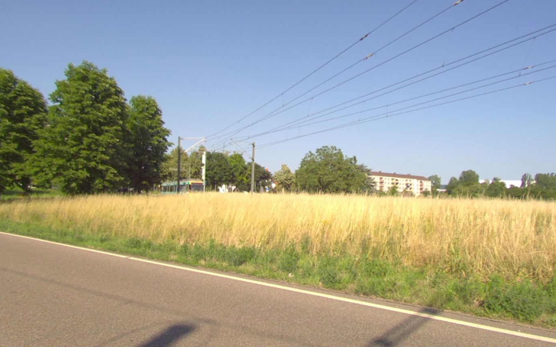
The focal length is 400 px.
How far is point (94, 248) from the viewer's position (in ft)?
35.2

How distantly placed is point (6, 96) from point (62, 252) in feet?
91.0

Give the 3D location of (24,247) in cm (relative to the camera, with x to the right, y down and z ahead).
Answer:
(-702, 200, 1087)

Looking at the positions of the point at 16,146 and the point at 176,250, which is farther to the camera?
the point at 16,146

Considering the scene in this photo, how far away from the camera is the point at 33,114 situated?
32.7 meters

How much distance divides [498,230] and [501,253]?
113 cm

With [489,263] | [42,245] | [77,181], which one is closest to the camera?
[489,263]

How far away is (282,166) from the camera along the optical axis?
201 ft

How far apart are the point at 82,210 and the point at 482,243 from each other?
1685 cm

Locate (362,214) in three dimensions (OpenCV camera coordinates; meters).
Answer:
(2.05, 0.98, 9.92)

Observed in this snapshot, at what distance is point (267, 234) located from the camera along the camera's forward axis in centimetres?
932

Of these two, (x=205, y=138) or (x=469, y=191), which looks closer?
(x=469, y=191)

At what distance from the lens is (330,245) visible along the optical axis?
27.3ft

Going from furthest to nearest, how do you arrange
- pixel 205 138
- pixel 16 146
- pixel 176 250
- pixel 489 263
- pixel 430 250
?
1. pixel 205 138
2. pixel 16 146
3. pixel 176 250
4. pixel 430 250
5. pixel 489 263

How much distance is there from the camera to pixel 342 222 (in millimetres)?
9000

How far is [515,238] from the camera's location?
692 centimetres

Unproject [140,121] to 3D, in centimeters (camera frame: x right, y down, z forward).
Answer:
(-1260, -457, 3666)

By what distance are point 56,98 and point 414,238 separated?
1180 inches

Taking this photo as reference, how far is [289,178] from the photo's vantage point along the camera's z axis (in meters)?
59.5

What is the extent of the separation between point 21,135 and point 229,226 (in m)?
28.3

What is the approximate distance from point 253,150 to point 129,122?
15.7 metres

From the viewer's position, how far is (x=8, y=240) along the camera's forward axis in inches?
501
